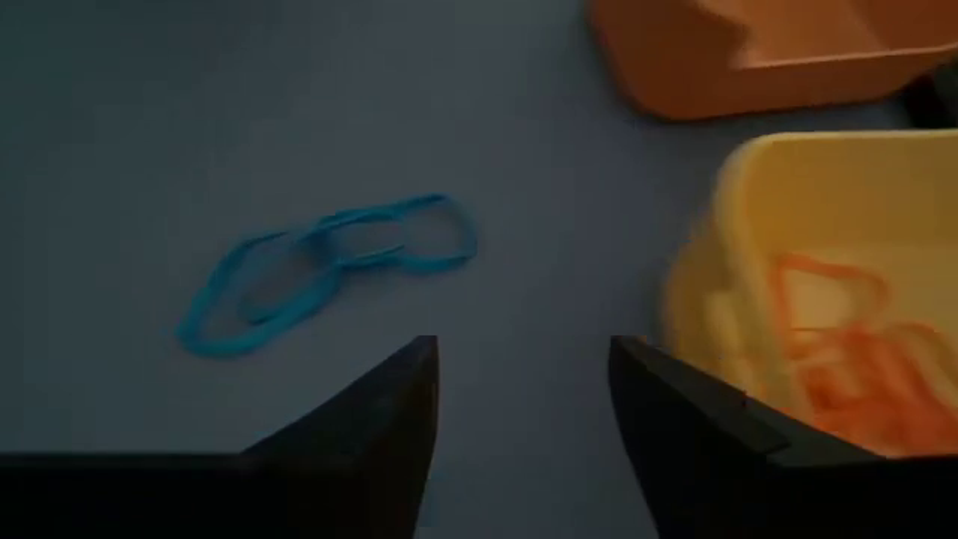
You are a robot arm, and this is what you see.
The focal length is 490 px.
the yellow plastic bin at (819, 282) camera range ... 23.1 centimetres
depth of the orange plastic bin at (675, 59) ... 22.3 centimetres
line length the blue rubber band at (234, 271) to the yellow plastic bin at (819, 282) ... 26.9 centimetres
